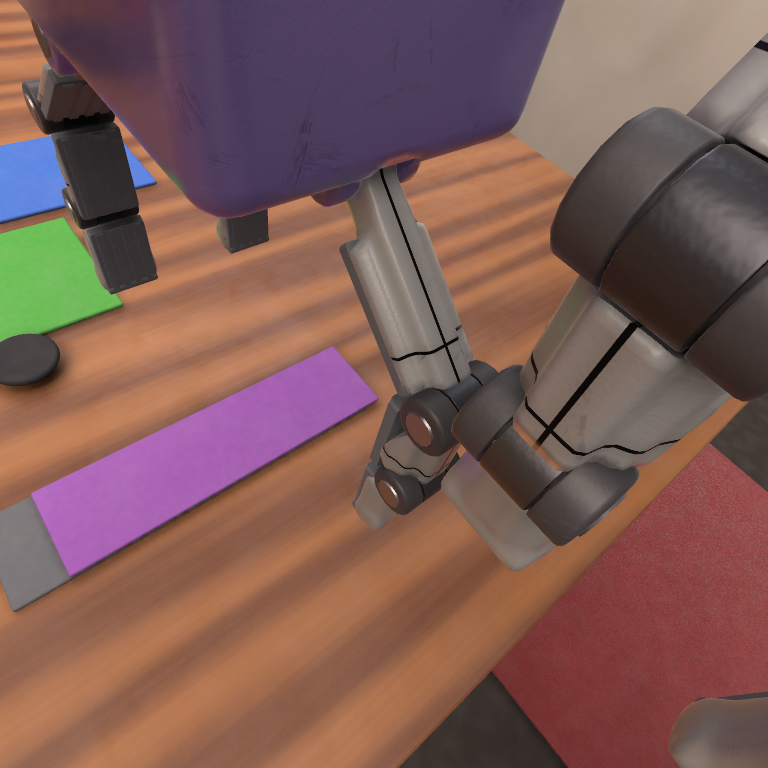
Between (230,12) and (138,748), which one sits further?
(138,748)

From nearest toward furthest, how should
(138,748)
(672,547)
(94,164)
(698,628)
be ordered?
(94,164) → (138,748) → (698,628) → (672,547)

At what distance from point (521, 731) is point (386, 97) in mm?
1135

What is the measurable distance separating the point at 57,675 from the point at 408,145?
304 mm

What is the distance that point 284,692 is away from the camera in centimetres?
27.2

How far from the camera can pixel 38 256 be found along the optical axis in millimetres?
415

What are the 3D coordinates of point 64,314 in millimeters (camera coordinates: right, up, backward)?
(-239, 52, -386)

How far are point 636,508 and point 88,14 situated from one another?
15.75 inches

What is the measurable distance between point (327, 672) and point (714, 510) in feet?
4.392

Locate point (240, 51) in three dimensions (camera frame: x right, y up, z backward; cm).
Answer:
(-1.8, 4.2, -6.4)

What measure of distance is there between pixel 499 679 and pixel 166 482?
90.9 cm

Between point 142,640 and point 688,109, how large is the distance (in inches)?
73.76

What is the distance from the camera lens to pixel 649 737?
972 mm

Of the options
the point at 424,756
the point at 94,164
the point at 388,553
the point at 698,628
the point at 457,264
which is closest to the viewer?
the point at 94,164

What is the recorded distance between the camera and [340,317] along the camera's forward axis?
17.14 inches

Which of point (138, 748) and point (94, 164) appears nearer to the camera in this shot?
point (94, 164)

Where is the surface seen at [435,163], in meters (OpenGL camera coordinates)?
(0.060, 0.258, -0.603)

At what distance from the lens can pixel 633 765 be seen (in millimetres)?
941

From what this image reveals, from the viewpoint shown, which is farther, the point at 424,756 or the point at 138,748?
the point at 424,756

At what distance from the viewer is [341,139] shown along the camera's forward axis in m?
0.085

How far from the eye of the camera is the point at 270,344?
0.406 m

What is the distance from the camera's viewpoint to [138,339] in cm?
38.8

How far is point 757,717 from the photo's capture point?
0.070m
